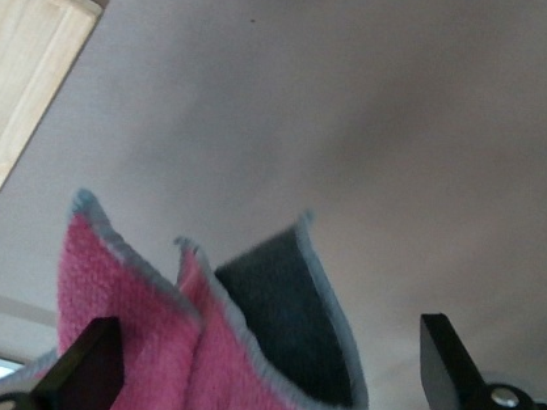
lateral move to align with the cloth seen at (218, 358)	Left 0.016 metres
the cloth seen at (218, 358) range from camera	0.156 metres
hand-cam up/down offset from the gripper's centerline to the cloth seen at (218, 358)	Down 0.008 metres
